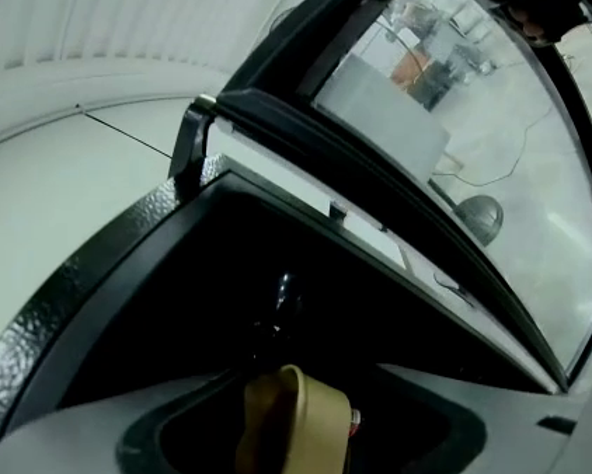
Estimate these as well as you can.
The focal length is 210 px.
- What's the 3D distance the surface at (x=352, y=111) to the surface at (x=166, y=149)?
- ~63.1 inches
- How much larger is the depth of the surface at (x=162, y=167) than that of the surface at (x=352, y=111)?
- ~40.6 inches
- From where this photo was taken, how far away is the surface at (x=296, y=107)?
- ~4.4 inches
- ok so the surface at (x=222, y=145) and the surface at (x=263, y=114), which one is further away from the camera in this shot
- the surface at (x=222, y=145)
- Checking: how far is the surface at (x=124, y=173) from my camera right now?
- ~38.1 inches
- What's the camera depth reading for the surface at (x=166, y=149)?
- ~52.3 inches
